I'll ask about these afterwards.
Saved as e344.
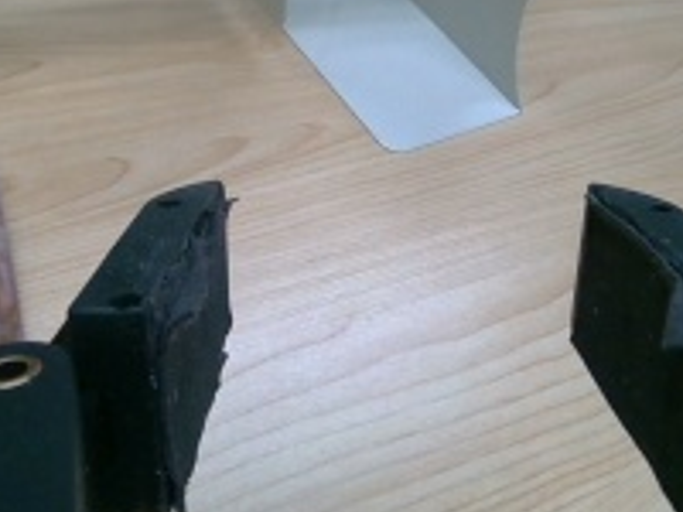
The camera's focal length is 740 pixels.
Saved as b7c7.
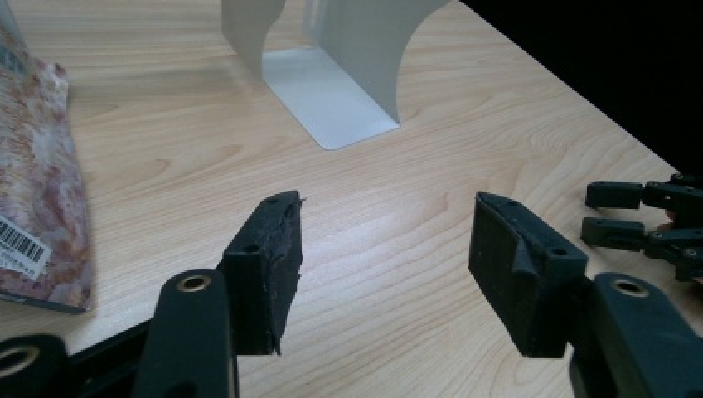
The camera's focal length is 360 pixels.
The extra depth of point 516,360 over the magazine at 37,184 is 1.6 inches.
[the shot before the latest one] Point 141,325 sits 2.8 inches from the camera.
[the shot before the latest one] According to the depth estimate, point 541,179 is 13.4 inches from the camera.
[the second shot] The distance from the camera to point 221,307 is 2.4 inches.
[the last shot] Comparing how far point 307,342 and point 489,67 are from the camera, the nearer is point 307,342.
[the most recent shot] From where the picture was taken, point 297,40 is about 14.7 inches away.
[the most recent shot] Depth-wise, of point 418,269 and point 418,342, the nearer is point 418,342.
